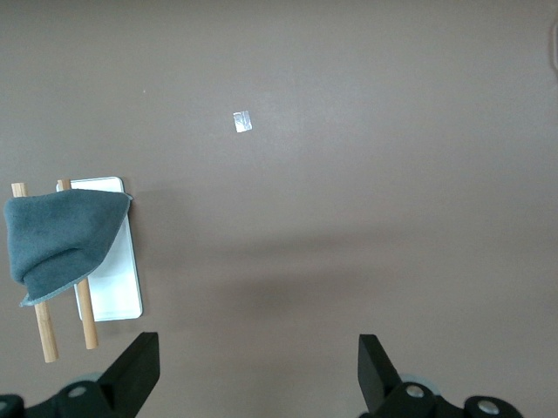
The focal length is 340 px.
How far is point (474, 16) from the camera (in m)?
0.510
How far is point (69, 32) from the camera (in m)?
0.525
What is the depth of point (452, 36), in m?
0.514
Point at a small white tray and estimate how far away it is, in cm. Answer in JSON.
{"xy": [113, 283], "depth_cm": 57.2}
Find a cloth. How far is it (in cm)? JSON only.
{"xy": [63, 232], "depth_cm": 43.1}
